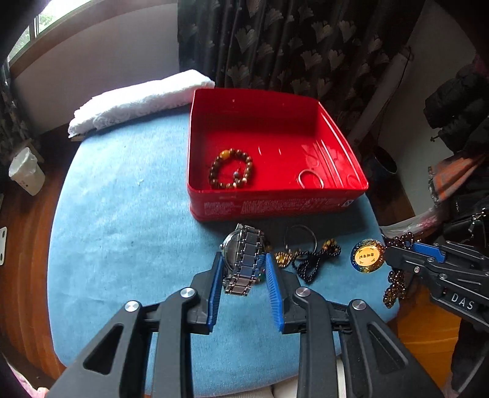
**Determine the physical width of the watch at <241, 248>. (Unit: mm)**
23mm

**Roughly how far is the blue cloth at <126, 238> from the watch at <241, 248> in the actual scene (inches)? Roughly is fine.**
7in

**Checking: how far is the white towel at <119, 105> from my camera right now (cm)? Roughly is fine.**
28cm

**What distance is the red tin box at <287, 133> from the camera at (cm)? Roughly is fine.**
35cm

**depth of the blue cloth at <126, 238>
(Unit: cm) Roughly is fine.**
21cm

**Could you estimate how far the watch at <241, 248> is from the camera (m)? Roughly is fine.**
0.12m

